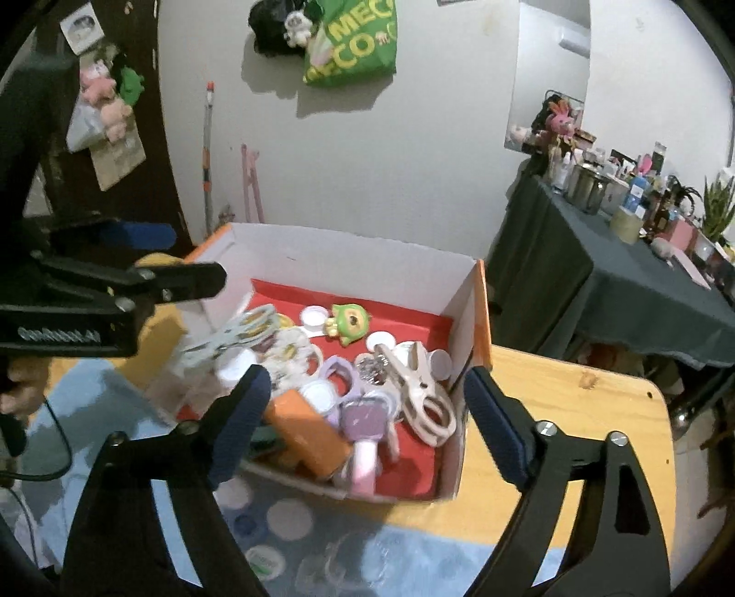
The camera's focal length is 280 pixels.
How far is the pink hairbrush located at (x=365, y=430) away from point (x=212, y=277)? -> 5.7 inches
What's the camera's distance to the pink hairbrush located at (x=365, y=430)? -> 7.4 inches
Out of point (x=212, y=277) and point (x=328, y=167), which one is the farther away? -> Point (x=328, y=167)
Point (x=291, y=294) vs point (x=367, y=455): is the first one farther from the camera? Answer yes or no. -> Yes
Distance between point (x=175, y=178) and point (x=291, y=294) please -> 64.2 inches
